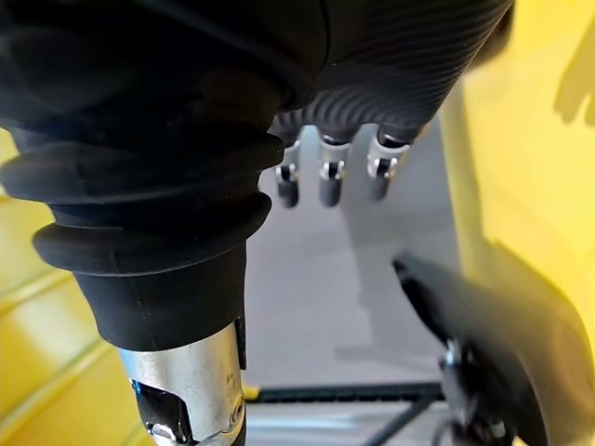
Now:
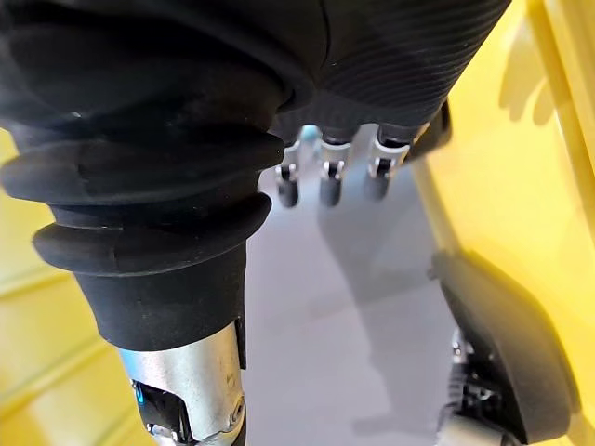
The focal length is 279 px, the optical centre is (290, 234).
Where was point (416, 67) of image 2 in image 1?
on the gripper
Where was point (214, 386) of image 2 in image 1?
on the gripper
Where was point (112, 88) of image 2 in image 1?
on the gripper
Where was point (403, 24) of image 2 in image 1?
on the gripper
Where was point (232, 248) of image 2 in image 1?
on the gripper
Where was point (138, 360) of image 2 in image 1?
on the gripper
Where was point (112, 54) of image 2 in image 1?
on the gripper
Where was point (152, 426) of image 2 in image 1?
on the gripper
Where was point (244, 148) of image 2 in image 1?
on the gripper
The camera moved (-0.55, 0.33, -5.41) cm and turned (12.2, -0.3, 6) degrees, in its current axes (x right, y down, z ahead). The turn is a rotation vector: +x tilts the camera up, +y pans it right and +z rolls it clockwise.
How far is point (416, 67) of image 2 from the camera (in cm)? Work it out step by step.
In image 1: it moves with the camera, so can't triangulate
Estimated depth ≈ 7.5 cm
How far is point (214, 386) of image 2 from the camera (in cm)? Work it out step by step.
In image 1: it moves with the camera, so can't triangulate
Estimated depth ≈ 8.7 cm
